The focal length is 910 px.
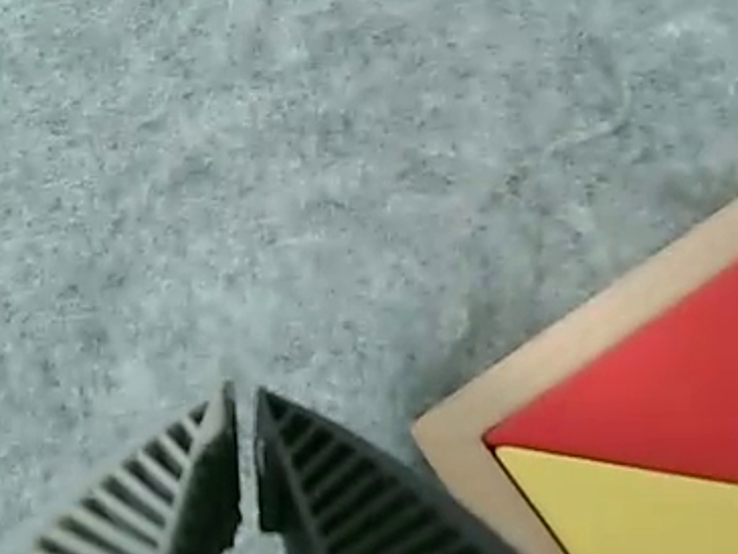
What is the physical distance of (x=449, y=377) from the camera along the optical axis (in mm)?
169

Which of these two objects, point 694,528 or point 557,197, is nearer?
point 694,528

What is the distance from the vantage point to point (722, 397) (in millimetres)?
152

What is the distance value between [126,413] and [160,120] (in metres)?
0.069

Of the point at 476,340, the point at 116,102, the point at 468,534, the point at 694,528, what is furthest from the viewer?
the point at 116,102

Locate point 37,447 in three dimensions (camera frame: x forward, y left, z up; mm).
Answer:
(184, 68, -35)

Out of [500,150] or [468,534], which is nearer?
[468,534]

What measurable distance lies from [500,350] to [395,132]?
5.3 centimetres

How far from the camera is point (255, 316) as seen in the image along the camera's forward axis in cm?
18.3

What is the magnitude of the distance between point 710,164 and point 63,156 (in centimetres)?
14.1

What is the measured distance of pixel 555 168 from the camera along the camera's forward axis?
0.179m

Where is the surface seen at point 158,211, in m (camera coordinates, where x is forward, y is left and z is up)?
(0.199, 0.046, 0.014)

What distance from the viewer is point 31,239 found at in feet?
0.672

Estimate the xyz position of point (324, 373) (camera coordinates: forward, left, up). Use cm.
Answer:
(17.5, 0.9, -1.9)

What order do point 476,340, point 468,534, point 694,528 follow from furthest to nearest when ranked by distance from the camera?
point 476,340
point 694,528
point 468,534

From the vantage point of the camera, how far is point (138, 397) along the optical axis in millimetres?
183

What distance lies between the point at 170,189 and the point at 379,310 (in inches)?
2.28

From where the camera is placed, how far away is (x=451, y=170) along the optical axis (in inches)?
7.26

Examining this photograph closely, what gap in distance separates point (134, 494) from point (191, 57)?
135 millimetres

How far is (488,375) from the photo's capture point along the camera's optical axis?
16.4 cm

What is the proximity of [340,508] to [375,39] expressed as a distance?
128 mm

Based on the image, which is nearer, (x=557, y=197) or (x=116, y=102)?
(x=557, y=197)

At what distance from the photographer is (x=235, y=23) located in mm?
213
